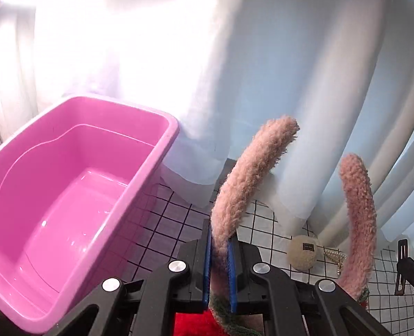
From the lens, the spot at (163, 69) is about 0.354 meters away.
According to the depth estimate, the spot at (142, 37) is 0.324 meters from the camera.
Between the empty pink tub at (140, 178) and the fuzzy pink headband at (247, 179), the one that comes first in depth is the fuzzy pink headband.
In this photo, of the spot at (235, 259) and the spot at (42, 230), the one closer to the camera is the spot at (235, 259).
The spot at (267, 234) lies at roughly 0.428 meters from the camera.
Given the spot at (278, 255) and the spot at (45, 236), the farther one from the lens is the spot at (278, 255).
